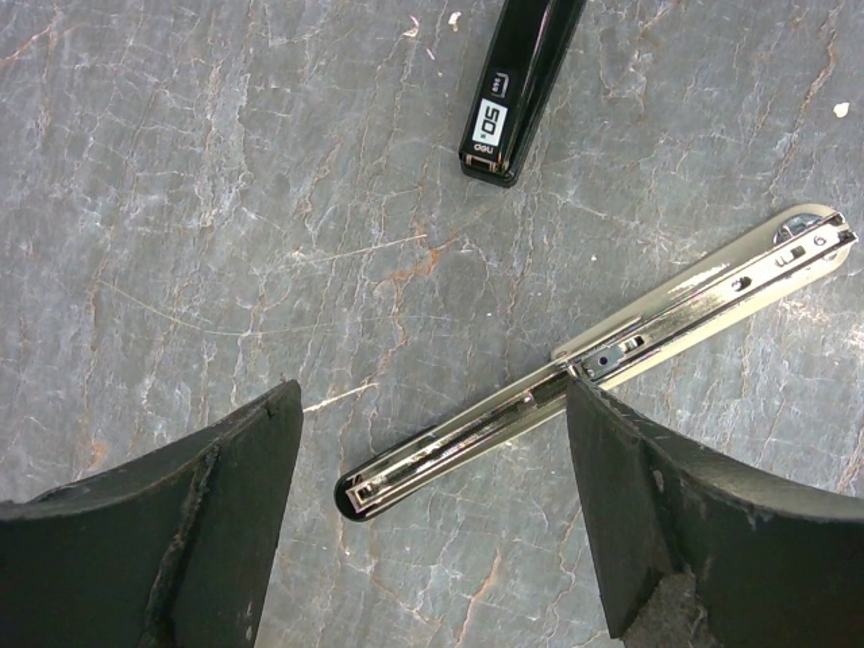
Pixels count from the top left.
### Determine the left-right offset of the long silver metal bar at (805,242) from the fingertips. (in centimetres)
right: 17.5 centimetres

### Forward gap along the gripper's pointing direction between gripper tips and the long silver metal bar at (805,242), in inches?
about 4.2 inches

